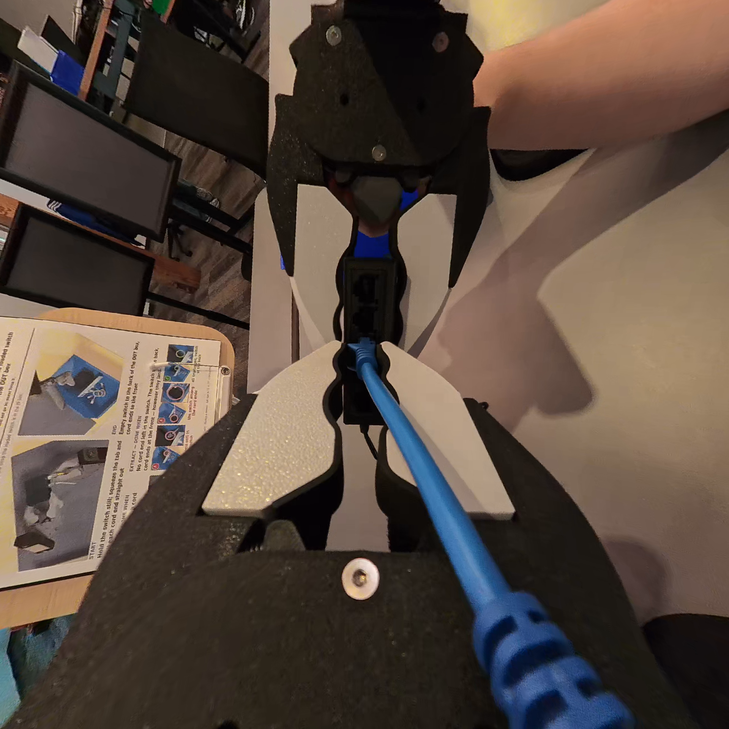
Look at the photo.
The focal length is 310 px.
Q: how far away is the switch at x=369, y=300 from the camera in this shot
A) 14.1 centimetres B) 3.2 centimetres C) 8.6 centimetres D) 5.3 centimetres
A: A)
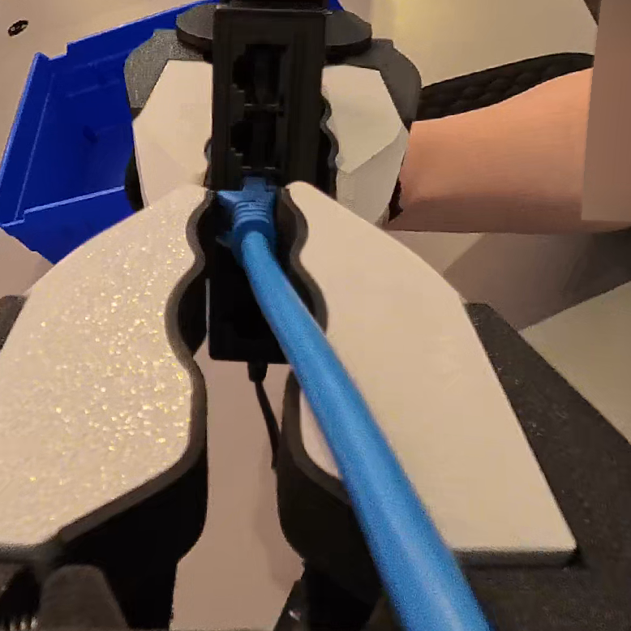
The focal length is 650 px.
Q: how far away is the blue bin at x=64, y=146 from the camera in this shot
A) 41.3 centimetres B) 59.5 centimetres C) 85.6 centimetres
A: B)
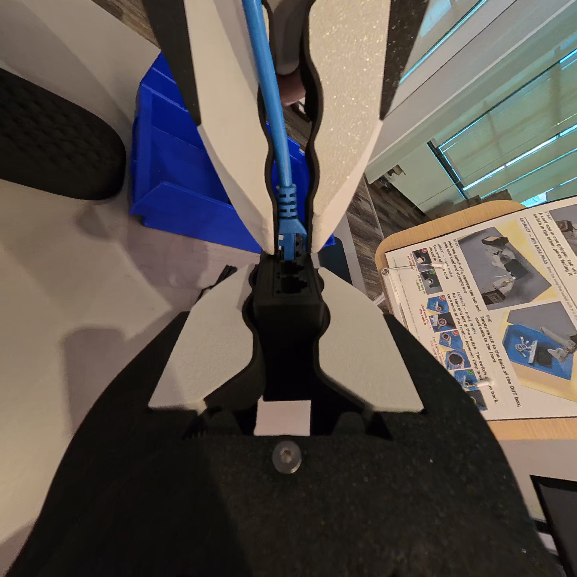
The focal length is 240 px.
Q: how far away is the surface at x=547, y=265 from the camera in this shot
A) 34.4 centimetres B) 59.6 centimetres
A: A)
